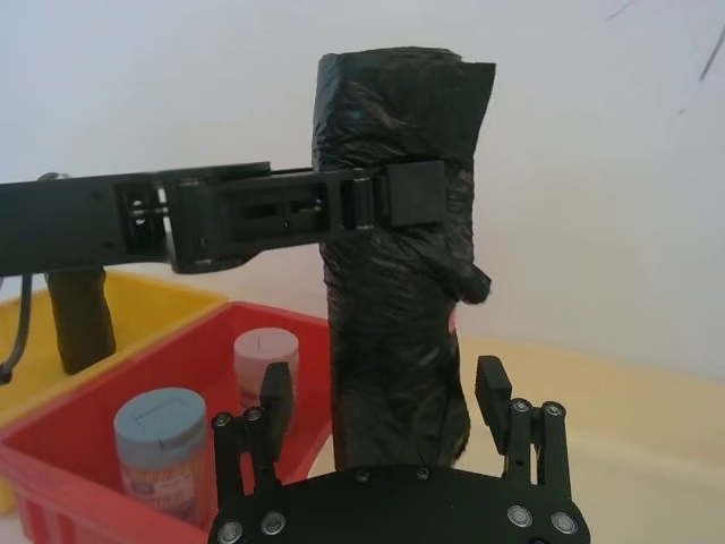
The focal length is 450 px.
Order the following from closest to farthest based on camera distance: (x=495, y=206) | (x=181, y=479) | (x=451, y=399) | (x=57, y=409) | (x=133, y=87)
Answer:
(x=451, y=399)
(x=181, y=479)
(x=57, y=409)
(x=495, y=206)
(x=133, y=87)

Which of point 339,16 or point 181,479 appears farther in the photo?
point 339,16

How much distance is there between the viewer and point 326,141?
13.8 centimetres

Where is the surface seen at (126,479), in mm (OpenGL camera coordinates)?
(-135, -119, -253)

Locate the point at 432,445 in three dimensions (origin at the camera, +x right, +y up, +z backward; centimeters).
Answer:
(2.5, -6.4, -16.3)

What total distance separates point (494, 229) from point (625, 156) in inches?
4.79

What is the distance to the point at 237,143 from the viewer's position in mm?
487

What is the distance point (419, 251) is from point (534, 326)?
1.098 ft

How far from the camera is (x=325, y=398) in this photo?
1.386 ft

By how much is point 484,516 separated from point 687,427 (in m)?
0.365

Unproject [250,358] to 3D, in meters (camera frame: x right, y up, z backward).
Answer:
(-0.084, -0.065, -0.335)

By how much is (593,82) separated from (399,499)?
14.80 inches

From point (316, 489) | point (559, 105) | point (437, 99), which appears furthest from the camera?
point (559, 105)

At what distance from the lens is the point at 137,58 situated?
1.646 feet

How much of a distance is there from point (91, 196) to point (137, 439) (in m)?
0.174

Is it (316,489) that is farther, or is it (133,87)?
(133,87)

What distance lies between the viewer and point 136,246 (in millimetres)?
124

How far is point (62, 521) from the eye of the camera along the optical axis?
23.9cm

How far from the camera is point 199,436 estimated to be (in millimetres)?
262

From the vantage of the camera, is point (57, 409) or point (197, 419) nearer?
point (197, 419)

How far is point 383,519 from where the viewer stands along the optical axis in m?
0.099

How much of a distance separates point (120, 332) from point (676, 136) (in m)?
0.575

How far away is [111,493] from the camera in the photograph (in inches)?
8.72
